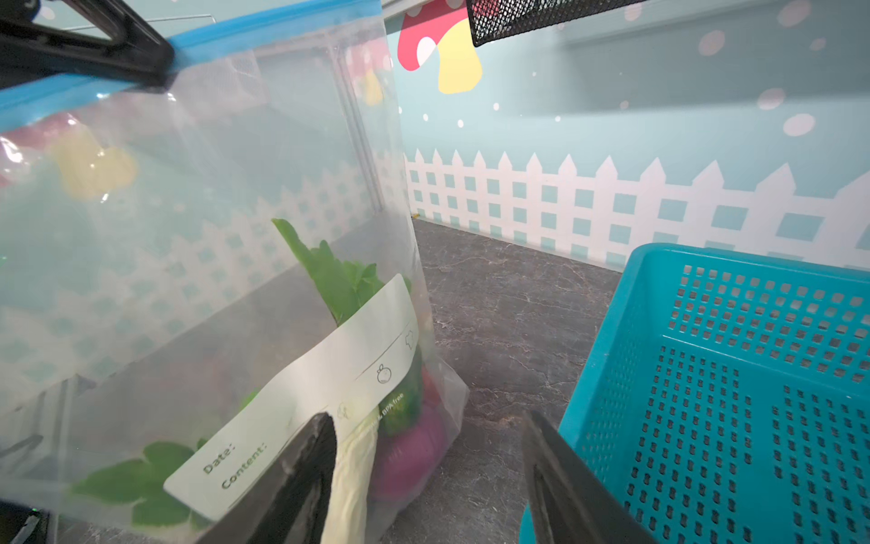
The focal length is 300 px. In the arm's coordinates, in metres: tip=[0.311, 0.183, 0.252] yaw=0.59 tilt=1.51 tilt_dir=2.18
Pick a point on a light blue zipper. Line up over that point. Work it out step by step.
Light blue zipper: at (263, 24)
Where the gripper would land: below the picture
Gap right in the picture ~ -0.050 m
Gap up in the picture ~ 0.112 m
Picture right, in the arm's axes = (cos(yaw), sin(yaw)) = (cos(0.59), sin(0.59)) = (0.831, 0.556)
Picture up, in the arm's axes = (-sin(yaw), cos(yaw)) = (-0.556, 0.831)
Move = gap right * picture right + gap up * picture up = -0.050 * (0.831, 0.556) + 0.112 * (-0.556, 0.831) = (-0.104, 0.065) m
Goal = tip + move = (0.311, 0.183) + (-0.104, 0.065) = (0.207, 0.248) m
Length of the move = sqrt((-0.104)**2 + 0.065**2) = 0.123 m
Lined up to begin with (within 0.02 m)? 0.123 >= 0.02, so no
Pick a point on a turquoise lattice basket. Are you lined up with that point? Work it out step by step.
Turquoise lattice basket: at (753, 400)
Where the gripper would land: below the picture
Gap right in the picture ~ 0.287 m
Gap up in the picture ~ 0.134 m
Picture right, in the arm's axes = (cos(yaw), sin(yaw)) = (cos(0.59), sin(0.59)) = (0.831, 0.556)
Picture up, in the arm's axes = (-sin(yaw), cos(yaw)) = (-0.556, 0.831)
Move = gap right * picture right + gap up * picture up = 0.287 * (0.831, 0.556) + 0.134 * (-0.556, 0.831) = (0.164, 0.271) m
Goal = tip + move = (0.311, 0.183) + (0.164, 0.271) = (0.475, 0.454) m
Length of the move = sqrt(0.164**2 + 0.271**2) = 0.317 m
Lined up (within 0.02 m)? 0.317 >= 0.02, so no
